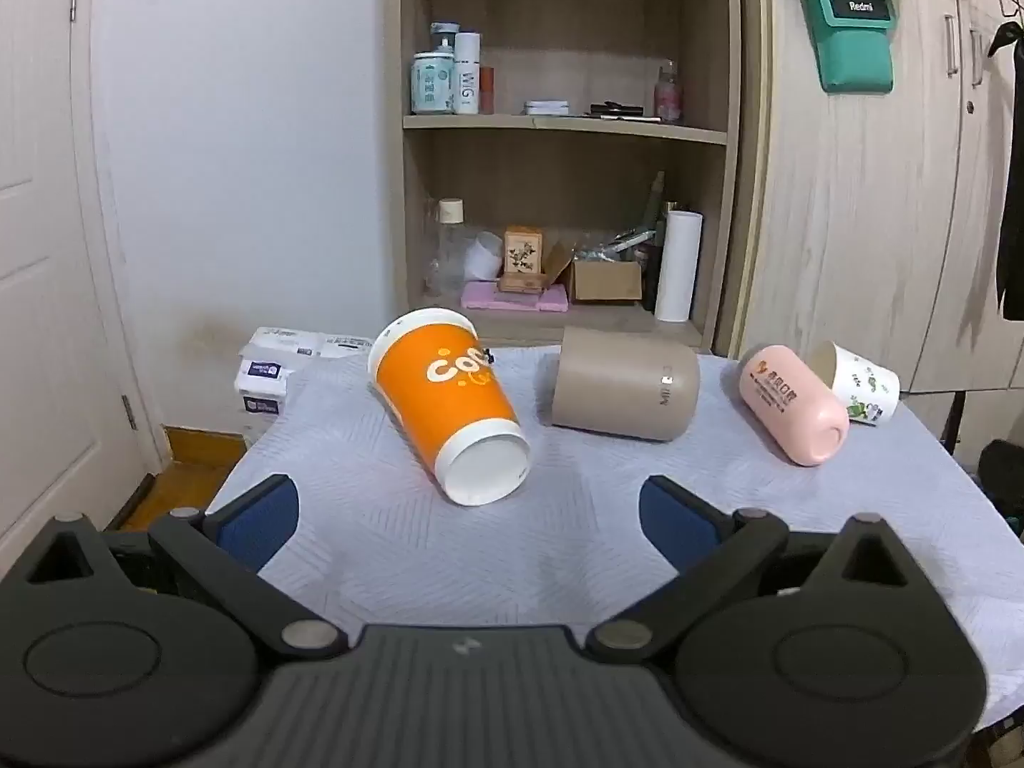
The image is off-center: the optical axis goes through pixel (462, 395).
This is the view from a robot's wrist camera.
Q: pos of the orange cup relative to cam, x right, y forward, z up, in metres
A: [-0.008, 0.319, -0.029]
